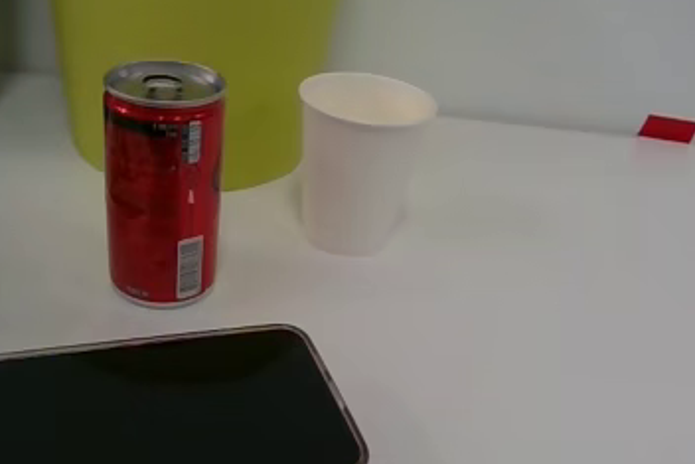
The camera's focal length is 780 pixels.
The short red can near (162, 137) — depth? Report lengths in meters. 0.320 m.
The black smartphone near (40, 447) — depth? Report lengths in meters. 0.251 m.
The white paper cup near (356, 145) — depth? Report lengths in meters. 0.382 m.
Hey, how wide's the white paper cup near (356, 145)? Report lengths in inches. 2.2 in.
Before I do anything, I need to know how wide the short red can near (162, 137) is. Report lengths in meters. 0.050 m.
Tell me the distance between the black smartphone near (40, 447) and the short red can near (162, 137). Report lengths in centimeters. 13.8 cm.
